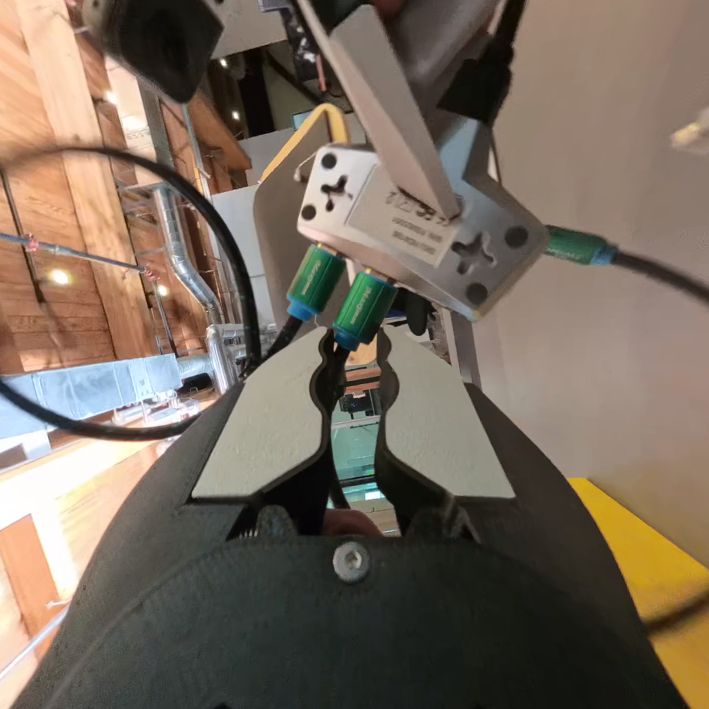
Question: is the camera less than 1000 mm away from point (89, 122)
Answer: no

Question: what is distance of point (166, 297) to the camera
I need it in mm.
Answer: That's 4000 mm.

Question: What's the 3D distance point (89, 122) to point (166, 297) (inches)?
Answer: About 73.2 in, straight-line.

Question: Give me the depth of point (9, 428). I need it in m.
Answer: 1.404 m or so.

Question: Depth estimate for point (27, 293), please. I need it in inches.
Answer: It's about 92.9 in away.

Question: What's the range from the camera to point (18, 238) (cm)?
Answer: I'd say 184.0 cm.

